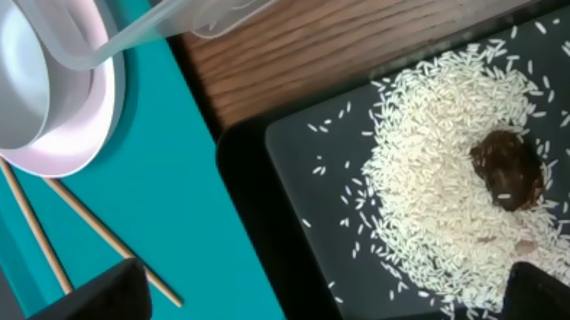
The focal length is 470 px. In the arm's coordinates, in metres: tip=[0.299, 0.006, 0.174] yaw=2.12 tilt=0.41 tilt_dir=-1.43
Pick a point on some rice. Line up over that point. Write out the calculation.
Rice: pixel (454, 100)
Going straight down, the gripper lands at: (447, 97)
Gap right in the picture ≈ 0.004 m
Gap up in the picture ≈ 0.000 m
Picture right, in the arm's axes = (cos(yaw), sin(yaw)) = (cos(2.12), sin(2.12)) = (-0.522, 0.853)
Picture up, in the arm's axes = (-sin(yaw), cos(yaw)) = (-0.853, -0.522)
Move = gap right · picture right + gap up · picture up = 0.004 · (-0.522, 0.853) + 0.000 · (-0.853, -0.522) = (-0.002, 0.003) m
New position = tip + move = (0.299, 0.006) + (-0.002, 0.003) = (0.297, 0.009) m
Length of the move = √((-0.002)² + 0.003²) = 0.004 m
Lined up already (within 0.02 m)? 0.004 < 0.02, so yes
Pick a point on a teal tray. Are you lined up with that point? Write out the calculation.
Teal tray: pixel (149, 187)
Going straight down, the gripper lands at: (447, 97)
Gap right in the picture ≈ -0.217 m
Gap up in the picture ≈ -0.092 m
Picture right, in the arm's axes = (cos(yaw), sin(yaw)) = (cos(2.12), sin(2.12)) = (-0.522, 0.853)
Picture up, in the arm's axes = (-sin(yaw), cos(yaw)) = (-0.853, -0.522)
Move = gap right · picture right + gap up · picture up = -0.217 · (-0.522, 0.853) + (-0.092) · (-0.853, -0.522) = (0.192, -0.137) m
New position = tip + move = (0.299, 0.006) + (0.192, -0.137) = (0.491, -0.131) m
Length of the move = √(0.192² + (-0.137)²) = 0.236 m
Lined up (within 0.02 m)? 0.236 ≥ 0.02, so no
